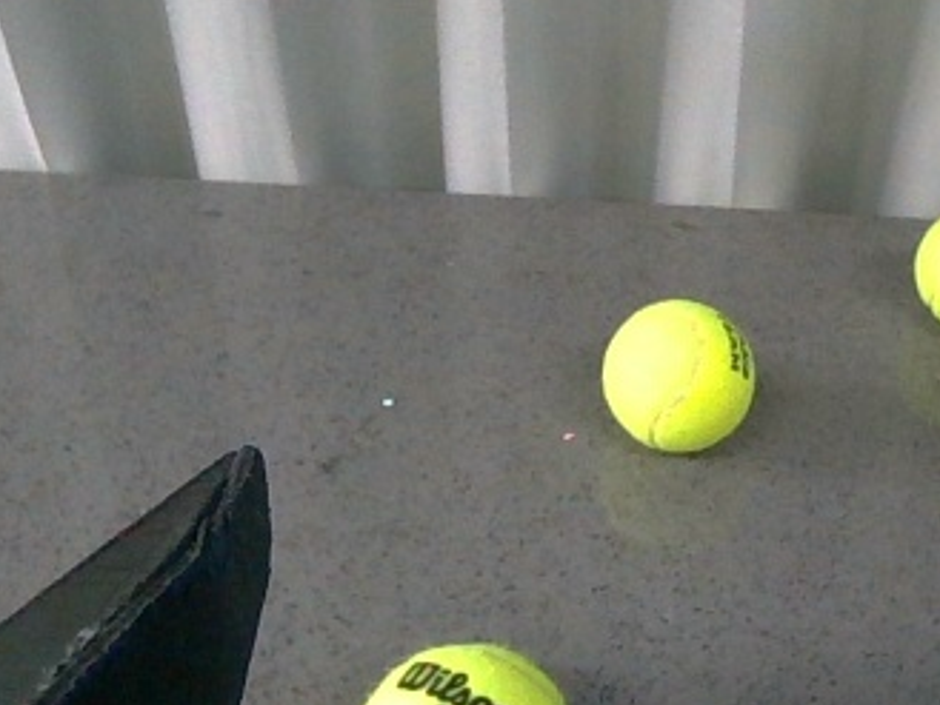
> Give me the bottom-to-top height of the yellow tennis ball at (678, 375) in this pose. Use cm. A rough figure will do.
6 cm.
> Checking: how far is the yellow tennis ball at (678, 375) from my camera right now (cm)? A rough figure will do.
47 cm.
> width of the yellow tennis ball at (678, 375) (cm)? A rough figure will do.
6 cm.
